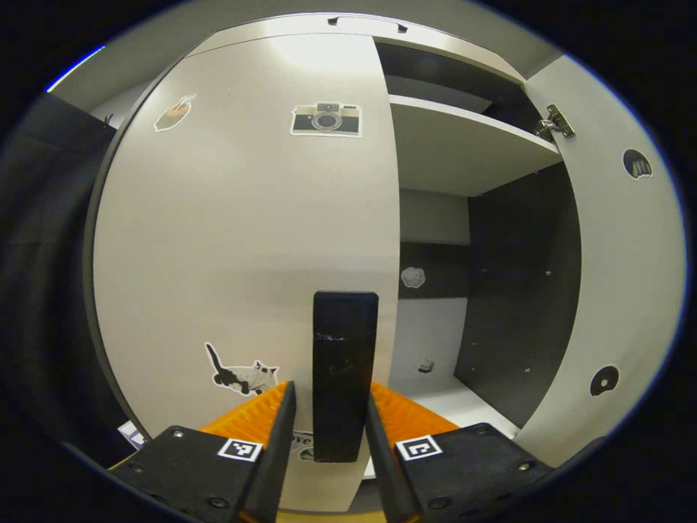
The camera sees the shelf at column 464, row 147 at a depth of 21cm.
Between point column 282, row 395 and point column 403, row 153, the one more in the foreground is point column 282, row 395.
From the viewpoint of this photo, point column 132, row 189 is 12cm away.
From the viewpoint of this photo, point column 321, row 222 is 13cm away.
